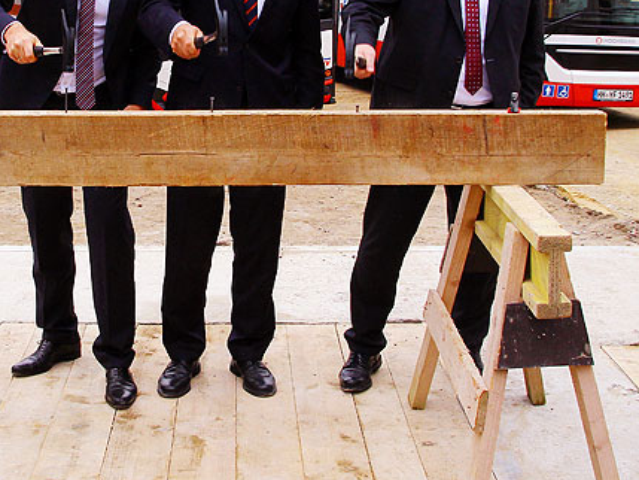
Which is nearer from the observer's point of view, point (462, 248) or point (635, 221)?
point (462, 248)

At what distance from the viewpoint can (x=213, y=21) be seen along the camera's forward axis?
3.92m

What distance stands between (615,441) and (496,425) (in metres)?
0.91

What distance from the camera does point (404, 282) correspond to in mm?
5687

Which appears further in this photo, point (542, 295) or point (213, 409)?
point (213, 409)

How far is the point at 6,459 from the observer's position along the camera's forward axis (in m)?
3.53

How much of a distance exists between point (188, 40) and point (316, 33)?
69 cm

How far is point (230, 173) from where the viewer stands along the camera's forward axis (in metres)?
3.15

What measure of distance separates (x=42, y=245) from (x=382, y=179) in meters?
1.60

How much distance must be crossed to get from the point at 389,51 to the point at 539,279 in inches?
50.7

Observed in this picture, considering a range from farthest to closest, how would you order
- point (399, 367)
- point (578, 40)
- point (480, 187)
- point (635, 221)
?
1. point (578, 40)
2. point (635, 221)
3. point (399, 367)
4. point (480, 187)

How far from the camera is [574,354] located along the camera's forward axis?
10.2ft

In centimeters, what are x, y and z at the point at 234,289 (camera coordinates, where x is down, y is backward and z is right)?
(18, -418, -32)

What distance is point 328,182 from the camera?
326 centimetres

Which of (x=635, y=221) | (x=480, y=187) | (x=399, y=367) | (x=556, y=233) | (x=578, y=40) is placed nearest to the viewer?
(x=556, y=233)

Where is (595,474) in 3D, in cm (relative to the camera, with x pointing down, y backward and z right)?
(66, -332, 77)

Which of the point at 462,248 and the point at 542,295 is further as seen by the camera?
the point at 462,248

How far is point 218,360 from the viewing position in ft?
14.8

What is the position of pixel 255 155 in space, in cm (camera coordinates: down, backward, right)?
(-24, -313, -18)

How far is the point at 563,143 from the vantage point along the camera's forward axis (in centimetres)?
317

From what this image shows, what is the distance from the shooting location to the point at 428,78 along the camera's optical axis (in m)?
3.99

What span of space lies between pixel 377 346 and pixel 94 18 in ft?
5.26

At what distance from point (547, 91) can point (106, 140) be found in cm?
1090
